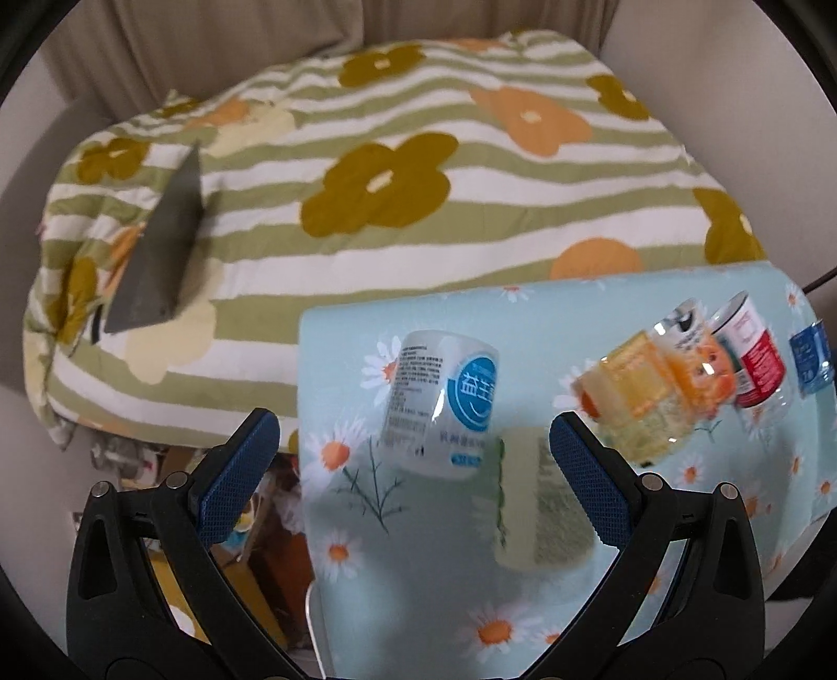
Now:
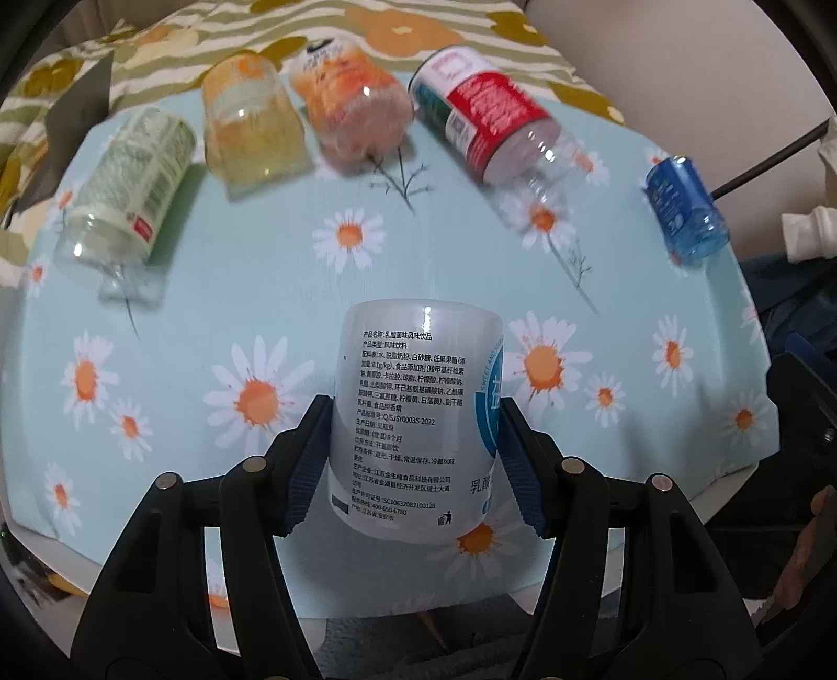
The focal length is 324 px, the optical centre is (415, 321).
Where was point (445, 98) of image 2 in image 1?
[740, 358]
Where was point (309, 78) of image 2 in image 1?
[684, 362]
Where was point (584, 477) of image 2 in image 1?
on the gripper
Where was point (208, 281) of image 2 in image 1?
hidden
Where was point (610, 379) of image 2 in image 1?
[771, 499]
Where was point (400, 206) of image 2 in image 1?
[709, 443]
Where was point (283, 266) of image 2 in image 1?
hidden
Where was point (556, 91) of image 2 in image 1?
[703, 208]
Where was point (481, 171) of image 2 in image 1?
[744, 406]
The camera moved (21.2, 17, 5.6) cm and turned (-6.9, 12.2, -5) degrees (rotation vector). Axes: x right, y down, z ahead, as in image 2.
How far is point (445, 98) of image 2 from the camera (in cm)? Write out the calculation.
Match in image 1: (740, 358)
Lens distortion: too large to triangulate
Depth by eye ≈ 16.7 cm
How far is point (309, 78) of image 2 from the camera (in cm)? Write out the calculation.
Match in image 1: (684, 362)
Lens distortion: too large to triangulate
Depth by eye ≈ 14.7 cm
